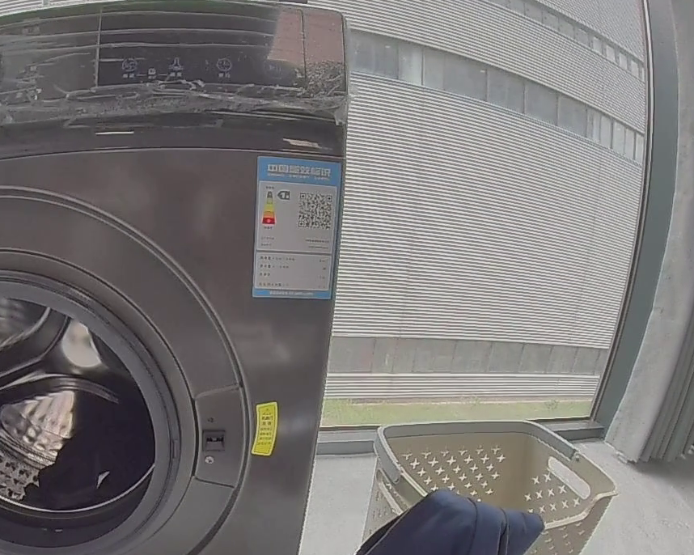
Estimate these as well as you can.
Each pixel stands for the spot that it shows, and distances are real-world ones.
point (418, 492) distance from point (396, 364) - 81.1 centimeters
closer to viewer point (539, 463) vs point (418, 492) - Point (418, 492)
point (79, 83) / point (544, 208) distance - 145.3 centimeters
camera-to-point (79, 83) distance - 26.4 centimeters
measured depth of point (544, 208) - 145.1 centimeters
